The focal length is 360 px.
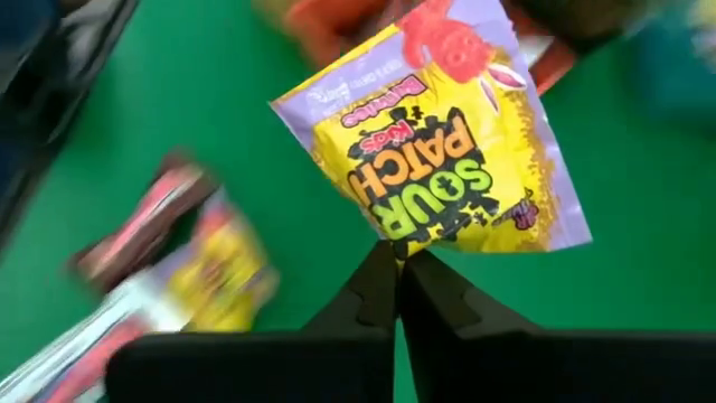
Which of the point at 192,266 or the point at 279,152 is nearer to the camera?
the point at 192,266

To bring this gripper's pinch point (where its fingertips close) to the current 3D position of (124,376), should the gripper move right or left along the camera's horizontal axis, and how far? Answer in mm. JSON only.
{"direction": "left", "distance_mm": 33}

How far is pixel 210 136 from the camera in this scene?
26.3 cm

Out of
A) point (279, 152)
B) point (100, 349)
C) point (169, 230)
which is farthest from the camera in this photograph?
point (279, 152)

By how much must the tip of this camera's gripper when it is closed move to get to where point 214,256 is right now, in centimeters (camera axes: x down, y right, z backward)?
(1.5, -9.4, -10.2)

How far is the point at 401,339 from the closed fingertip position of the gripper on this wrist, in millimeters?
133

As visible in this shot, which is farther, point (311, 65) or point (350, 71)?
point (311, 65)

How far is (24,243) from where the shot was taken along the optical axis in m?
0.230

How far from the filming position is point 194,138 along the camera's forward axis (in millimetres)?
261

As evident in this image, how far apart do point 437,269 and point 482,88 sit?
0.147 feet

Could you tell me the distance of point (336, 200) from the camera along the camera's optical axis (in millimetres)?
252

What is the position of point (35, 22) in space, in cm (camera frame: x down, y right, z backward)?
(-14.4, -26.3, -29.4)

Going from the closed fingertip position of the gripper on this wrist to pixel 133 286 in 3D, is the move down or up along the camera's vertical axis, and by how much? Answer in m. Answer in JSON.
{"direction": "down", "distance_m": 0.030}

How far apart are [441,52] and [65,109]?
10.73 inches

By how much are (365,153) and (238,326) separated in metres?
0.154

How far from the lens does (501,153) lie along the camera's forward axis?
8.9 centimetres

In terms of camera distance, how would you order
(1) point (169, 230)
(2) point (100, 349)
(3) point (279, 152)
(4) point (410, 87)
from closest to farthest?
(4) point (410, 87) < (2) point (100, 349) < (1) point (169, 230) < (3) point (279, 152)

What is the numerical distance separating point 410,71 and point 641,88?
31.1cm

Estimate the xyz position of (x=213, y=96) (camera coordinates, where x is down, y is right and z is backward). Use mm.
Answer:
(-78, -109, -273)

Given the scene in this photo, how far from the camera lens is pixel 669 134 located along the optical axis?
0.285 metres

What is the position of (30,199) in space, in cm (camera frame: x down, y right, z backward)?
(0.0, -21.7, -23.9)

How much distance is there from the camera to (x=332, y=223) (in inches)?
9.68

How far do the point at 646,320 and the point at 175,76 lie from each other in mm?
374

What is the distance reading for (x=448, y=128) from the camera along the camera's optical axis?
90 millimetres

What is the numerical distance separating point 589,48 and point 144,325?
0.353 m

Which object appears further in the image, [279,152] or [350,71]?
[279,152]

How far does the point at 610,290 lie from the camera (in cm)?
24.1
